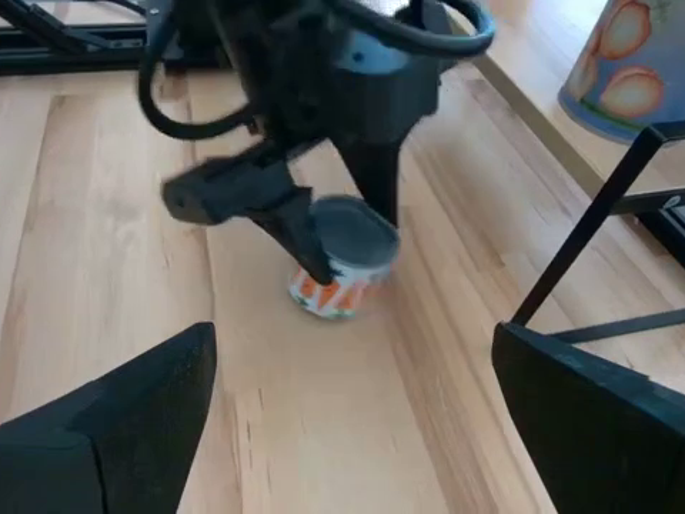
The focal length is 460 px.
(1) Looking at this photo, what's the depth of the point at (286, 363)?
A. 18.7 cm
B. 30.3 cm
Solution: B.
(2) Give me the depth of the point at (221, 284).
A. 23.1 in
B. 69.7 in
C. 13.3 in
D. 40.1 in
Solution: C.
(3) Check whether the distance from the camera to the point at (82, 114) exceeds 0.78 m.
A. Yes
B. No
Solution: B.
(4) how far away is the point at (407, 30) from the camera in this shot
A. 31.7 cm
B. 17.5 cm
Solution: B.
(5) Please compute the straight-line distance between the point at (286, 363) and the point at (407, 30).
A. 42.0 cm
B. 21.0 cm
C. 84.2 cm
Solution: B.
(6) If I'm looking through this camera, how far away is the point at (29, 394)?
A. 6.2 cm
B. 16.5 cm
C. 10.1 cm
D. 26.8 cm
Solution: D.
